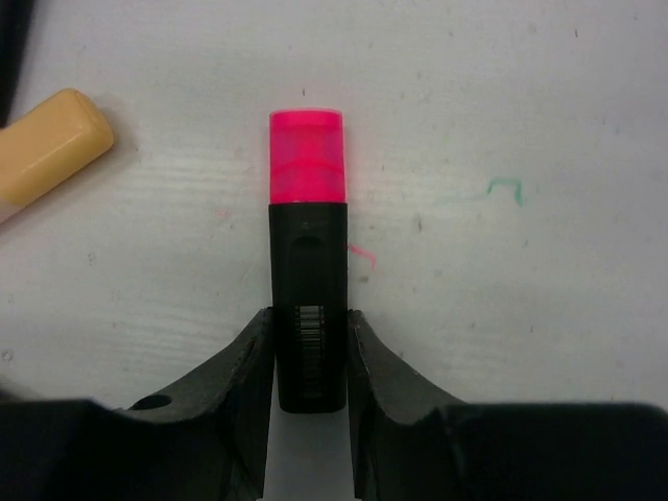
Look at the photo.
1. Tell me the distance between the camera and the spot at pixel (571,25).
~15.9cm.
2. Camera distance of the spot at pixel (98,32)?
~15.3cm.
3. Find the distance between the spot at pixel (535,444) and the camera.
~3.2cm.
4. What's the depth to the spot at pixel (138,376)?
~15.2cm.
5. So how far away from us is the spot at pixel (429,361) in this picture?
~15.6cm.
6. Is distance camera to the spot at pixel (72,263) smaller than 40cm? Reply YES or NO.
YES.
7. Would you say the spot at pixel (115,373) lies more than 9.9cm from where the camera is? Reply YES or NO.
YES.
